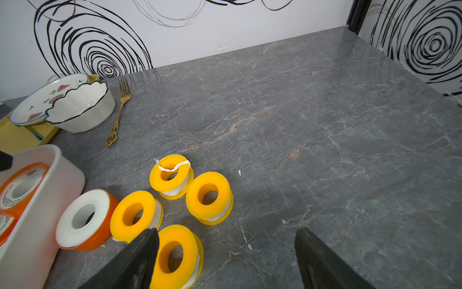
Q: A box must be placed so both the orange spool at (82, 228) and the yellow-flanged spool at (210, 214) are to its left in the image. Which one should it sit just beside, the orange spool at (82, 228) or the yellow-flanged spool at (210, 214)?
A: the yellow-flanged spool
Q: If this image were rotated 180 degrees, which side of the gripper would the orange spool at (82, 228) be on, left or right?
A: right
